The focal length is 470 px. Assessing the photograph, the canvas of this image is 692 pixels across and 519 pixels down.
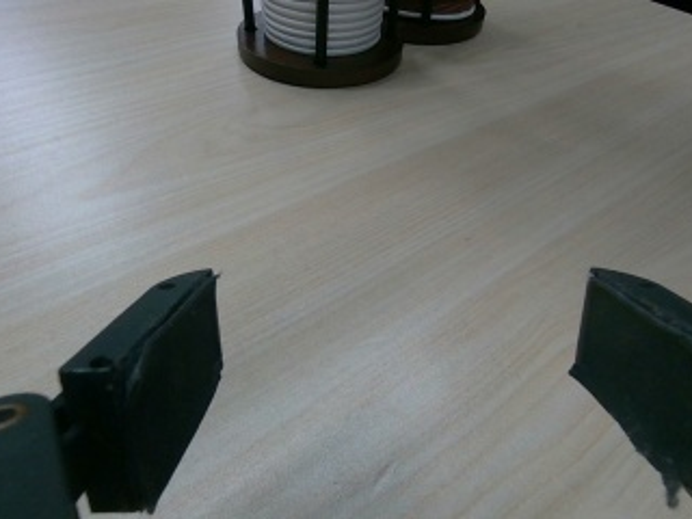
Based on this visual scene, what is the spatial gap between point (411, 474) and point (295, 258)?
0.295 ft

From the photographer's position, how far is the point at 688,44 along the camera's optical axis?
1.182 feet

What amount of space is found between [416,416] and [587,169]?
0.554 feet

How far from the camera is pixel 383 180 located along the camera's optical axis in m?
0.22

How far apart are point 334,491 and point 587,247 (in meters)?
0.14

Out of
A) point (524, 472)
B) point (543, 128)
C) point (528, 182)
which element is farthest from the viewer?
point (543, 128)

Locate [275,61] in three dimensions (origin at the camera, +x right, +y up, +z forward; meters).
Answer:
(-0.041, 0.115, 0.275)

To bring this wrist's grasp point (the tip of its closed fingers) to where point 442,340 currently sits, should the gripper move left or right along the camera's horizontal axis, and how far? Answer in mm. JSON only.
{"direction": "right", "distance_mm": 19}

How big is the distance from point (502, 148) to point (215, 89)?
0.17 metres

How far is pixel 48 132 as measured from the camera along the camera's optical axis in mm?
234

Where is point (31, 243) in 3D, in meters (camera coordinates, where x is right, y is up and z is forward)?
(-0.120, 0.006, 0.183)

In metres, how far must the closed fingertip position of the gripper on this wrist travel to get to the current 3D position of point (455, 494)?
0.06

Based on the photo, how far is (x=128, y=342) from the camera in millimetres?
69

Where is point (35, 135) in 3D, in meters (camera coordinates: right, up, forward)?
(-0.150, 0.060, 0.232)

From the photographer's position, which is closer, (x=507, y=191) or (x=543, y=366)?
(x=543, y=366)

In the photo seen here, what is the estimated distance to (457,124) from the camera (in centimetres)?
26.0

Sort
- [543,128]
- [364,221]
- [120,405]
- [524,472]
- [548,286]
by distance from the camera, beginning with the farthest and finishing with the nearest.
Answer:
[543,128] → [364,221] → [548,286] → [524,472] → [120,405]

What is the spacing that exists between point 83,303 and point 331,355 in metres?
0.09

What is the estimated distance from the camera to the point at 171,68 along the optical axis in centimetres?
28.8

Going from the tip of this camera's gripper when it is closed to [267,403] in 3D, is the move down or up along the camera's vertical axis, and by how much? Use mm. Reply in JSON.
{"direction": "down", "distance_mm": 36}

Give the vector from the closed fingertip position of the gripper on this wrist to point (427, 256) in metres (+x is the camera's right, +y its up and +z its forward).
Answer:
(0.019, 0.009, 0.075)

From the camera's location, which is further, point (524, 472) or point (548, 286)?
point (548, 286)

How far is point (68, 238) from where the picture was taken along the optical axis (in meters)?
0.18

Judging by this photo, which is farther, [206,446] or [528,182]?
[528,182]

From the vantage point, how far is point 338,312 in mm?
167

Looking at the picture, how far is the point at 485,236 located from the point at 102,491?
0.17 metres

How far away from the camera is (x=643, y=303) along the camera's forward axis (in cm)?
7.8
